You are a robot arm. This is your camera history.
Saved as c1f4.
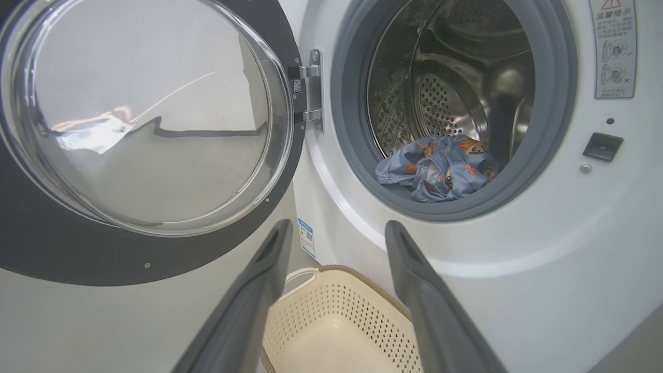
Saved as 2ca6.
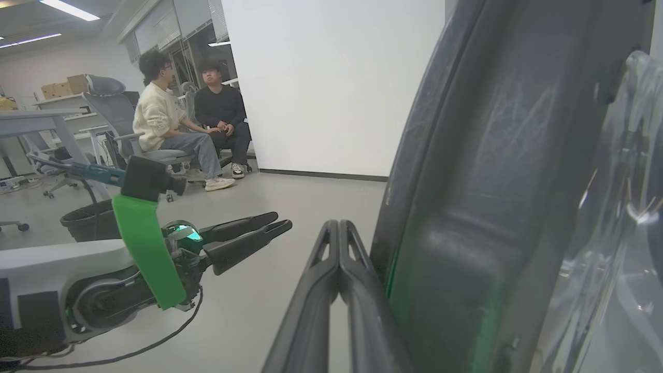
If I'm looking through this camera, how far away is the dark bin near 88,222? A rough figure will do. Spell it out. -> One thousand fifty-four millimetres
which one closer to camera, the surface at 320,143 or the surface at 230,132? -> The surface at 320,143
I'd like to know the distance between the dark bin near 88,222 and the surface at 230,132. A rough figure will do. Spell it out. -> One thousand eight hundred twenty-four millimetres
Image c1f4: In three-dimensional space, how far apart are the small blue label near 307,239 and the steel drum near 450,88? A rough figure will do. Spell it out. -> Five hundred thirty-seven millimetres
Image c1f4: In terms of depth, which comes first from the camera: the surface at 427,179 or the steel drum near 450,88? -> The surface at 427,179
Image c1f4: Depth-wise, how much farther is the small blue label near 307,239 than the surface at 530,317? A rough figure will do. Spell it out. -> Four hundred millimetres
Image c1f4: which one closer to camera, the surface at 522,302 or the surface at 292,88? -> The surface at 522,302
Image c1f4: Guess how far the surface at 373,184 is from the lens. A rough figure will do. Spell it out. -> Four hundred fifty millimetres
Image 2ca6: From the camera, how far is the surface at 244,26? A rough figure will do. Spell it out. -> Two thousand one hundred eighty-nine millimetres
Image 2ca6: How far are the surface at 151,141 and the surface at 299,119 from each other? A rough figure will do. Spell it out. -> One thousand one hundred ninety-three millimetres
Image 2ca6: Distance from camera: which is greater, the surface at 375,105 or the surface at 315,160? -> The surface at 315,160
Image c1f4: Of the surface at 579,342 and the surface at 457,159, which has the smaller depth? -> The surface at 579,342
